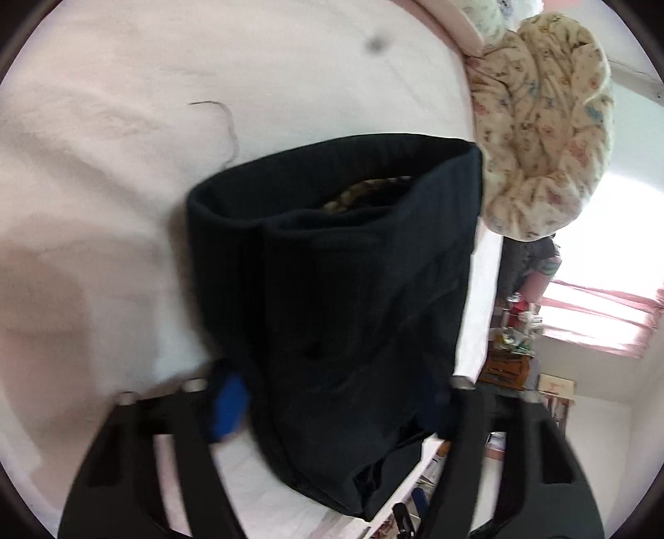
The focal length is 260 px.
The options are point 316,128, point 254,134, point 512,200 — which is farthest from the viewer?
point 512,200

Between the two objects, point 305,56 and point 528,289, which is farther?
point 528,289

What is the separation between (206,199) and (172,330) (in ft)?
0.167

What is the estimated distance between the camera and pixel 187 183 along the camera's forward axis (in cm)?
7.7

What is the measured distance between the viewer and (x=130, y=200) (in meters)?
0.062

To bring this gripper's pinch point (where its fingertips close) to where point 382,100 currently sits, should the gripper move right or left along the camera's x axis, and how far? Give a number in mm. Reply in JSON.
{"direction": "right", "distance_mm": 37}

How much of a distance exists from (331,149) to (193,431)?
0.126m

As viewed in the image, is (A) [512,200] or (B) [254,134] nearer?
(B) [254,134]

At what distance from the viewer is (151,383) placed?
0.252 feet

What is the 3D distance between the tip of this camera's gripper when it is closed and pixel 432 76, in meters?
0.292

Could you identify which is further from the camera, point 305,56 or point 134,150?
point 305,56

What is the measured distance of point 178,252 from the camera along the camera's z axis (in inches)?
3.14

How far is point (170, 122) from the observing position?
6.5 centimetres

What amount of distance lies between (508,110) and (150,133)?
21.77 inches

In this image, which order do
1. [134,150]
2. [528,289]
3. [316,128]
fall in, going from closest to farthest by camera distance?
[134,150]
[316,128]
[528,289]

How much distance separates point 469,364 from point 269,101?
3.603 feet

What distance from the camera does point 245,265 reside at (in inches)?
2.87

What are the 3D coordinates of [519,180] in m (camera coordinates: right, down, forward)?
(0.380, -0.183, 0.390)

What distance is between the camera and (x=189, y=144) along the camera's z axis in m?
0.073

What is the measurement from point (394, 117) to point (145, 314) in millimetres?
201

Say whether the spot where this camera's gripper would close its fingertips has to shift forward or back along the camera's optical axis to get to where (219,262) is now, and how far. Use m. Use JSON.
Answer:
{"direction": "back", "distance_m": 0.057}

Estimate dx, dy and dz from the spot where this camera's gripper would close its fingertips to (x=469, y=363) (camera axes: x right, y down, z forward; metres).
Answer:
(0.563, 0.340, 0.761)

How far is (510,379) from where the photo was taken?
1611mm

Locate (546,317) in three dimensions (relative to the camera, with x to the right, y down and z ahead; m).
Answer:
(2.292, 0.492, 1.982)

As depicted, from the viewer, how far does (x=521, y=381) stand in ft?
5.008

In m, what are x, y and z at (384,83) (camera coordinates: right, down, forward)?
(0.040, -0.140, 0.150)

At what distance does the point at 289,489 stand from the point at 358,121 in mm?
294
